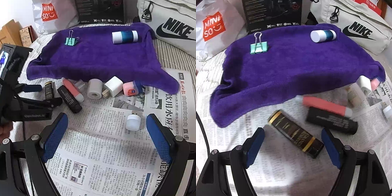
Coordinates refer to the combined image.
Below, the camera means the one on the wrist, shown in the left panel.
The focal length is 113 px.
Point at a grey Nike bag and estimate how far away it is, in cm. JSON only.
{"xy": [187, 26], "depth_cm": 23.0}
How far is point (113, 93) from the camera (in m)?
0.216
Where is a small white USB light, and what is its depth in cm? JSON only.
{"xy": [133, 121], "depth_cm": 17.6}
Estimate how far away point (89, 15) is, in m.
0.432
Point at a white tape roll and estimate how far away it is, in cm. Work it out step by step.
Pixel: (94, 88)
Opposite edges: (93, 99), (96, 78)
Size in pixels = √((96 - 93)² + (99 - 78)²) = 21 px
Actual size ≈ 4.1 cm
Depth = focal length · actual size / size in pixels = 113 · 4.1 / 21 = 22.1 cm
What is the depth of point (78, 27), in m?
0.375
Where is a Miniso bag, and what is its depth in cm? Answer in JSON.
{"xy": [49, 8], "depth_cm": 34.2}
